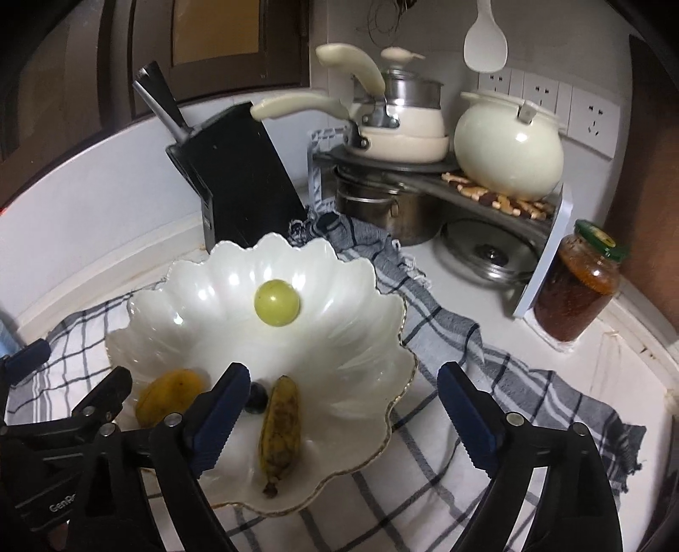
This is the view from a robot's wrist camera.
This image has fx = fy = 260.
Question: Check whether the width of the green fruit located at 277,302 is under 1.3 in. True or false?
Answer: False

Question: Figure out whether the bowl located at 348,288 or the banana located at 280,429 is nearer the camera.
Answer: The banana is closer.

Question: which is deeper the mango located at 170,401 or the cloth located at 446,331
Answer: It would be the cloth.

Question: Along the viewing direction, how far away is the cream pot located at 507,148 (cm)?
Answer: About 22 cm.

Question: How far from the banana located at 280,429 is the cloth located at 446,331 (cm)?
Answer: They're about 20 cm apart.

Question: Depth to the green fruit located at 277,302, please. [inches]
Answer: Roughly 10 in from the viewpoint.

